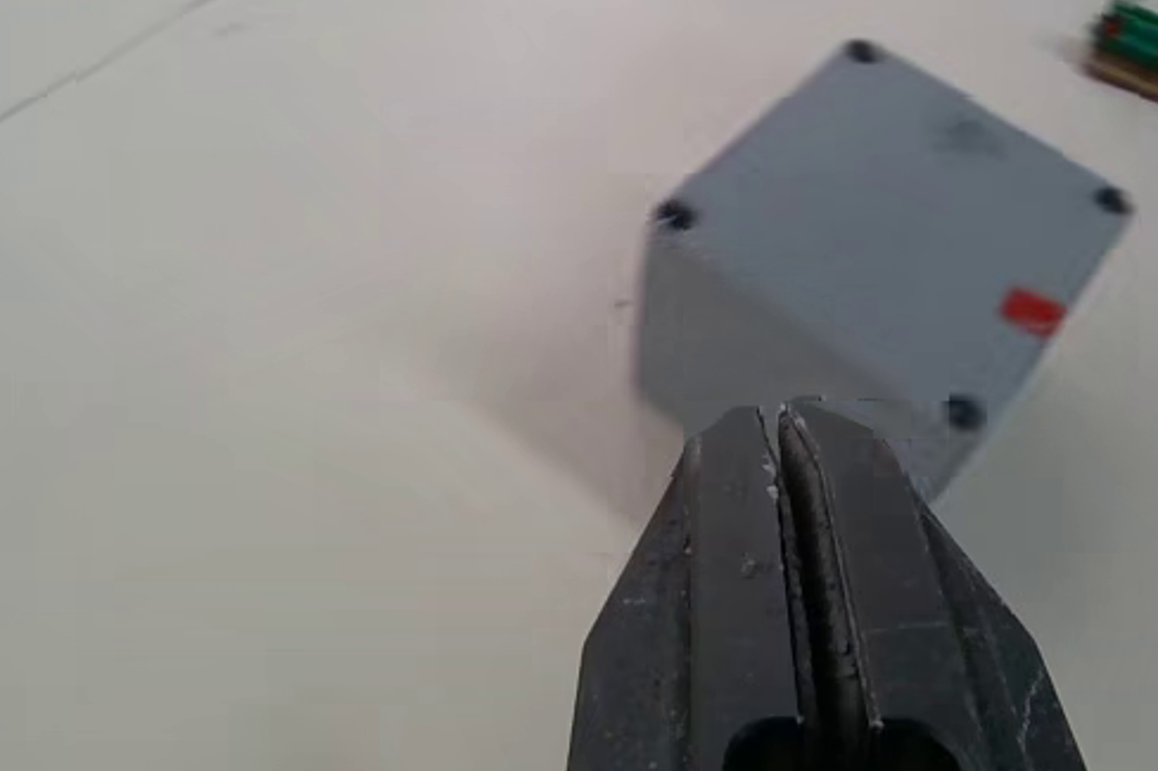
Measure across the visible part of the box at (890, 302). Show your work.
Physical size ≈ 7.2 cm
Opposite edges: (693, 173), (1019, 386)
Size in pixels = √((1019 - 693)² + (386 - 173)²) = 389 px
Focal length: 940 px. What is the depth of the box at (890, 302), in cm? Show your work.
Distance from the camera = focal length · physical size / size in pixels = 940 · 7.2 / 389 = 17.4 cm
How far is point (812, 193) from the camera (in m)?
0.183
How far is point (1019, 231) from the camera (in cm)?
18.7
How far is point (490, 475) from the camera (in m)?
0.201
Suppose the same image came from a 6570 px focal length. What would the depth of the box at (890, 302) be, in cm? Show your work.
Distance from the camera = focal length · physical size / size in pixels = 6570 · 7.2 / 389 = 121.6 cm
